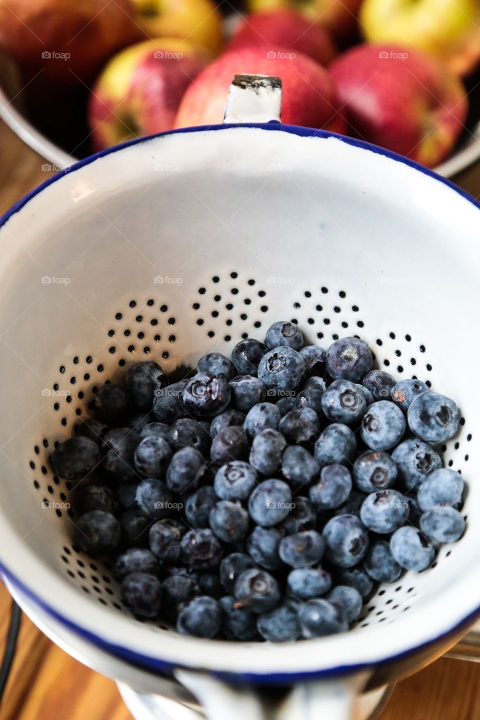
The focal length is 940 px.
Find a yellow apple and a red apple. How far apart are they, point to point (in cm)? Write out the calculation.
Yellow apple: pixel (143, 89), depth ≈ 43.9 cm
Red apple: pixel (264, 61), depth ≈ 41.4 cm
Offset across the image ≈ 5.7 cm
Depth offset = 43.9 − 41.4 = 2.5 cm
Distance = √(offset across the image² + depth offset²) = √(5.7² + 2.5²) = 6.2 cm
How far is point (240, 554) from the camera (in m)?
0.321
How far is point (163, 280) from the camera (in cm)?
36.5
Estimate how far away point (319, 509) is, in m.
0.330
